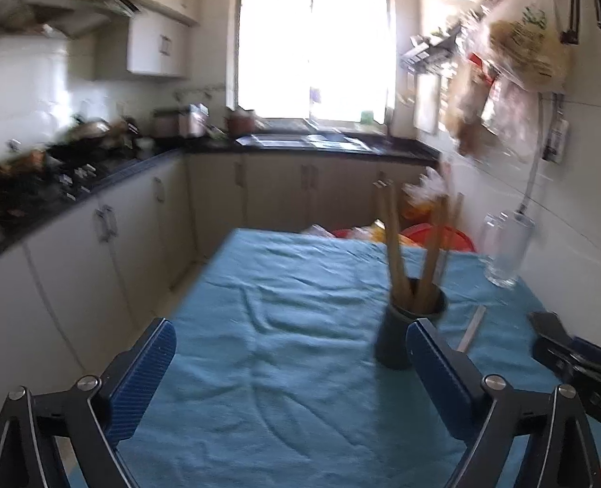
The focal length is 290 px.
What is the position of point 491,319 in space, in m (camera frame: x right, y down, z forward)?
(0.348, 0.138, 0.436)

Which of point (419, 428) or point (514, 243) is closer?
point (419, 428)

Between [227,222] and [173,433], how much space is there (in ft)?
5.15

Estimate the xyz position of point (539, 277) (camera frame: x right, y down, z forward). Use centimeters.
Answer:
(65.6, 9.4, 59.5)

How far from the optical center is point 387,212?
0.35m

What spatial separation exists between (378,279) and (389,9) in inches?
80.75

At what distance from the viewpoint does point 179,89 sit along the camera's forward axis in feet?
6.13

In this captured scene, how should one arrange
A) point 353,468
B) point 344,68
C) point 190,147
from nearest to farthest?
point 353,468, point 190,147, point 344,68

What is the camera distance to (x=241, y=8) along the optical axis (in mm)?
1649

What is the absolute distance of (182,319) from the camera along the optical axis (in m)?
0.41

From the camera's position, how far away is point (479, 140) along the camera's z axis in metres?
0.94

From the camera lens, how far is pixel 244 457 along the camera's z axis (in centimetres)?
23.4

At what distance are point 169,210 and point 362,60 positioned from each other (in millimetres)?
1658

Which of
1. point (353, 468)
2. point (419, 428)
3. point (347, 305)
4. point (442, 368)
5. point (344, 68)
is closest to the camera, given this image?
point (442, 368)

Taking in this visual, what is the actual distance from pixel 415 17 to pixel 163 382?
2.32m

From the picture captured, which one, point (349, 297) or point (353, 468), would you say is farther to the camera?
point (349, 297)

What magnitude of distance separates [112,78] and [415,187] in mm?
1782

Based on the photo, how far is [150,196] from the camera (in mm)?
1253

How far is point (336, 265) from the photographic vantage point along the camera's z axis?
586mm

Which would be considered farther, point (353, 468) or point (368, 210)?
point (368, 210)

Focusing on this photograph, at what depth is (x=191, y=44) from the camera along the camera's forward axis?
1.70 m

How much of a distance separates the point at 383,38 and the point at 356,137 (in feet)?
2.68

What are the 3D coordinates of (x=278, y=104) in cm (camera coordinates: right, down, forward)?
(-16.1, -104.5, 199.5)
